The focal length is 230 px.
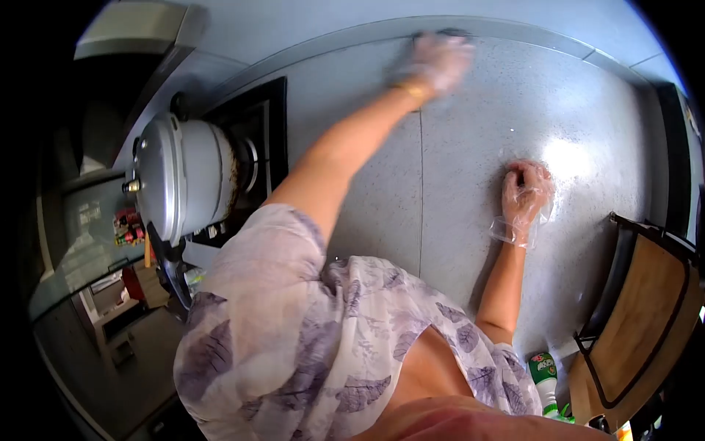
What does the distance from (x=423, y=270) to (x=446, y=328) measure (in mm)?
204

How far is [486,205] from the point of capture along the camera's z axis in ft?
1.147

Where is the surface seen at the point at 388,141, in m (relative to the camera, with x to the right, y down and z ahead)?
(0.036, -0.164, 0.373)

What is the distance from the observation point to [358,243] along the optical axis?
1.475 feet

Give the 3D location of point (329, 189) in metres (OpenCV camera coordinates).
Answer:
(-0.046, -0.056, 0.268)

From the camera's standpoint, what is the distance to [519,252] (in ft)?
1.012

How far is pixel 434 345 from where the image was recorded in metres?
0.226

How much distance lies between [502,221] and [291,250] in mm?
319

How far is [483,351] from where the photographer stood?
218 mm

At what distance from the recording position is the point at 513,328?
0.335 meters

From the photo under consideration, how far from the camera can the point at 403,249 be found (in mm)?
422

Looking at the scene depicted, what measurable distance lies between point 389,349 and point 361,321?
0.033m

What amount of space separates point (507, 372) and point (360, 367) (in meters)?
0.210

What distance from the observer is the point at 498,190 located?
1.092 ft

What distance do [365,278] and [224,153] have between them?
0.344 m

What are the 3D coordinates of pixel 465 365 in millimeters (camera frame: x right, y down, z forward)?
(103, 136, 195)

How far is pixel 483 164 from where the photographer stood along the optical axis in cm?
33.1
